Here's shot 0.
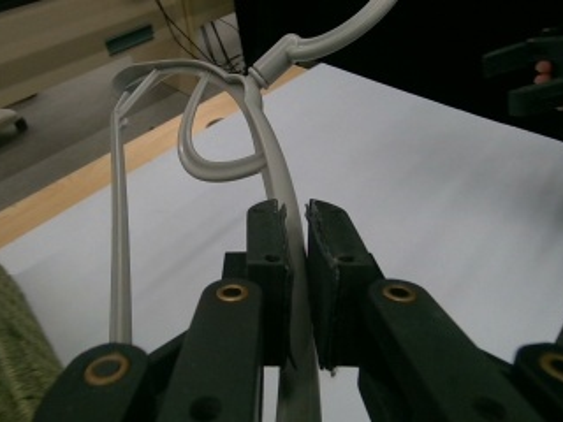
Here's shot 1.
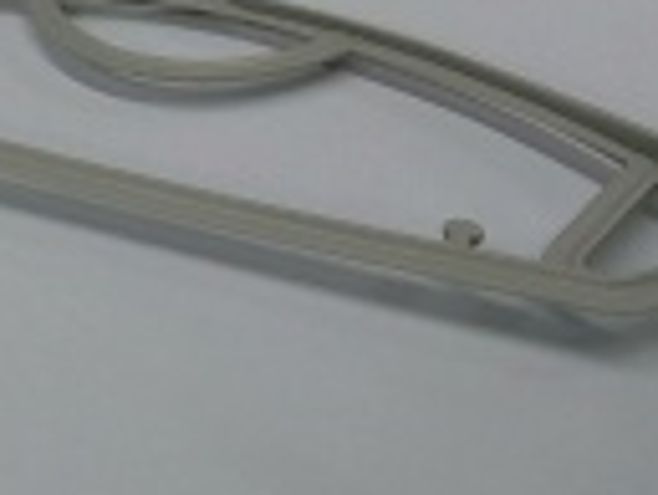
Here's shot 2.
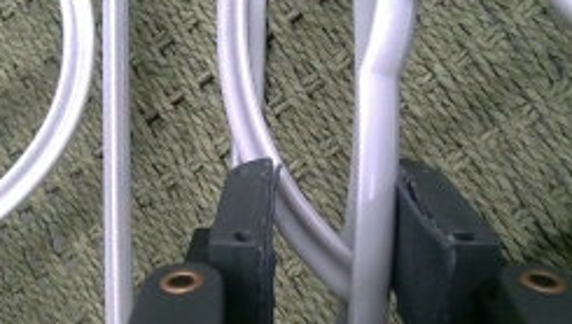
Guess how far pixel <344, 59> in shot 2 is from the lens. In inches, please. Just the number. 6.8
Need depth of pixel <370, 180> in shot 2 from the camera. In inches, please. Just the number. 3.7
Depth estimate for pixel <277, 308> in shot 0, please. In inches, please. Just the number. 3.2
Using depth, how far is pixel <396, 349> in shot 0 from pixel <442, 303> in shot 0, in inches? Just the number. 13.6
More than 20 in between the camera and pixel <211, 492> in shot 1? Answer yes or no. no
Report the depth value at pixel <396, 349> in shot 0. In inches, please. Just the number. 2.4
